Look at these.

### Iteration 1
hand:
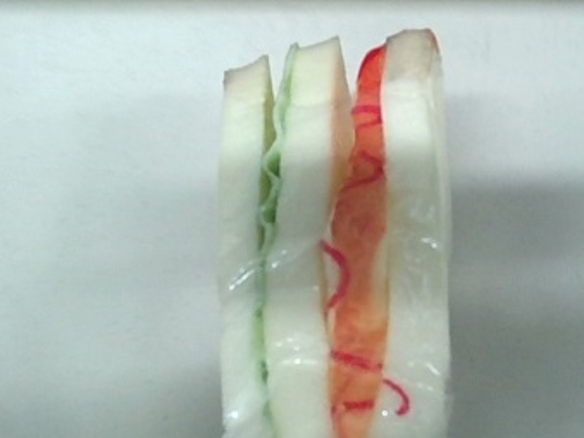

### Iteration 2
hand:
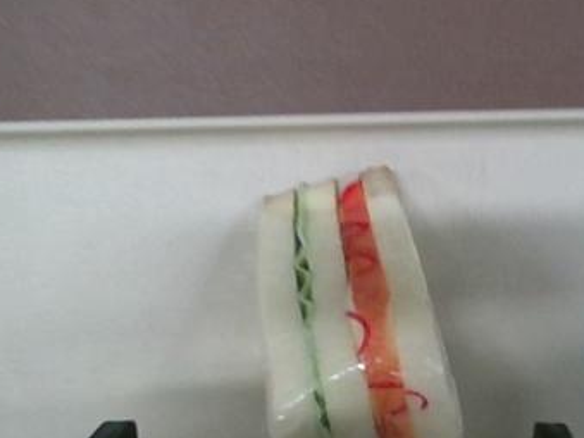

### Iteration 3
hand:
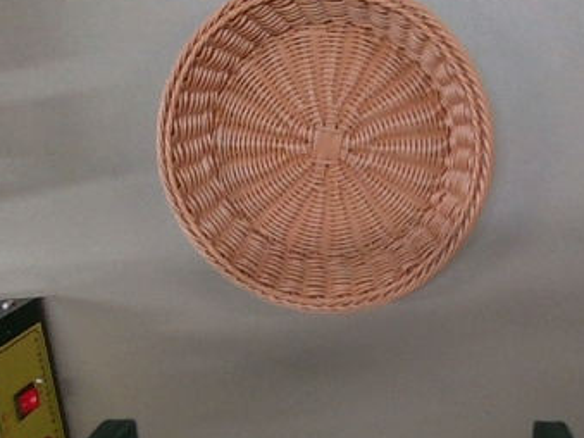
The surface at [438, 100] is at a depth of 592 mm.
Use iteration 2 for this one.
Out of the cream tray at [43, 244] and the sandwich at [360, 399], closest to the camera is the sandwich.
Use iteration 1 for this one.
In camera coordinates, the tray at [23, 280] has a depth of 251 mm.
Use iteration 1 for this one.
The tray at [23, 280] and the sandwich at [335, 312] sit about 178 mm from each other.
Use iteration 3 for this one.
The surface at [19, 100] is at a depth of 677 mm.
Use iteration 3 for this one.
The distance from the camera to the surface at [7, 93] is 677 mm.
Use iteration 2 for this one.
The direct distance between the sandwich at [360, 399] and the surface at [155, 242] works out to 102 mm.
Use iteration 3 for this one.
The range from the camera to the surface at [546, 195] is 607 mm.
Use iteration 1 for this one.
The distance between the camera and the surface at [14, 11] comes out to 235 mm.
